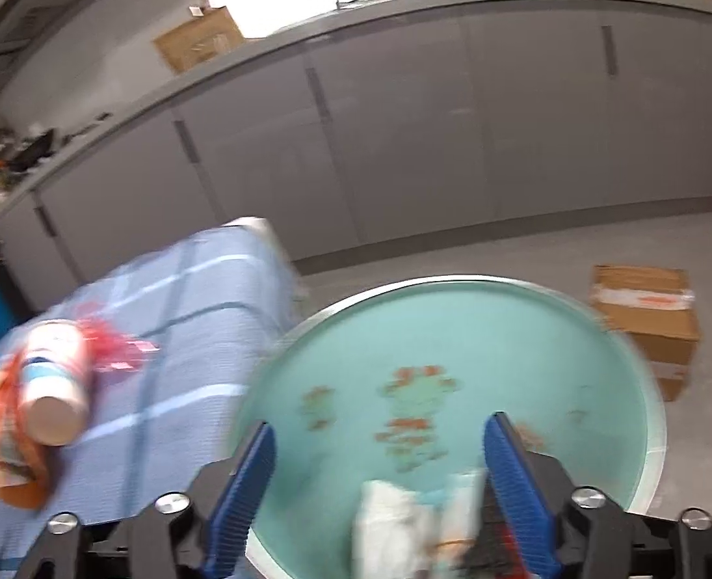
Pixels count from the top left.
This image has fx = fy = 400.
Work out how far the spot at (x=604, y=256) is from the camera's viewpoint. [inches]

Maybe 40.5 in.

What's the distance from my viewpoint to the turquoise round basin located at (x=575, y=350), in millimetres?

Estimated at 213 mm.

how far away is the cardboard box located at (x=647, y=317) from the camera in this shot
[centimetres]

I'd say 58.3 cm.

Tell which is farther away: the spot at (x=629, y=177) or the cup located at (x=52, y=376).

Looks like the spot at (x=629, y=177).

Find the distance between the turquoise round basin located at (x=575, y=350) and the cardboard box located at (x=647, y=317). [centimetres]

About 53.9 cm apart.

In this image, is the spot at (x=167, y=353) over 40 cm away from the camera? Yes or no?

No

